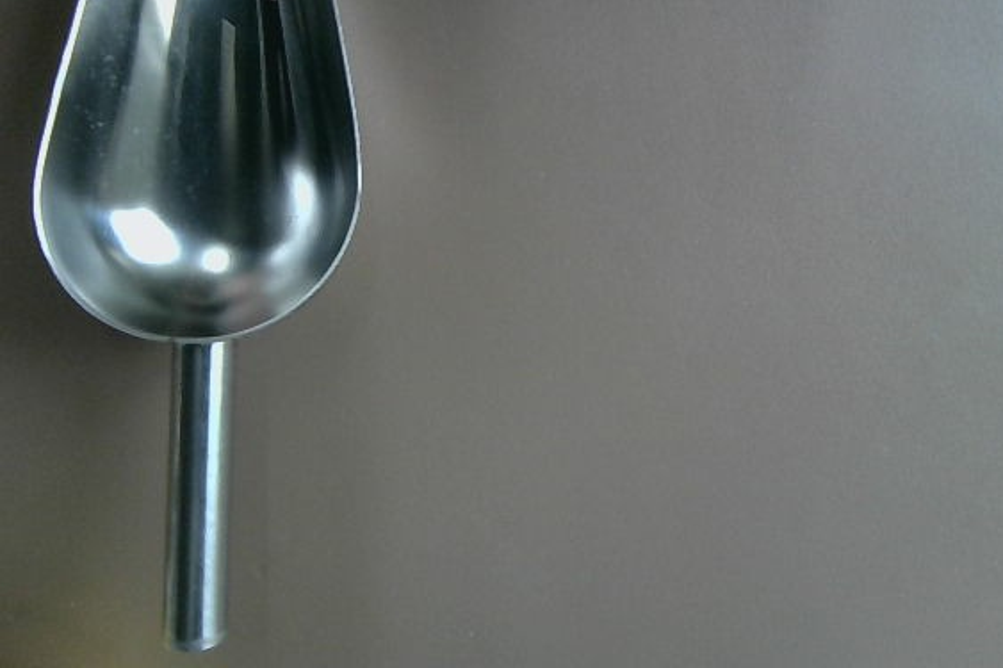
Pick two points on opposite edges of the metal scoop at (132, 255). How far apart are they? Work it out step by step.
True size ≈ 8.2 cm
Edges: (37, 233), (309, 298)
Apparent size = √((309 − 37)² + (298 − 233)²) = 280 px
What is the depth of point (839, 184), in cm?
31.4
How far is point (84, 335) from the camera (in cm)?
29.4
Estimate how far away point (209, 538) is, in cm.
25.1
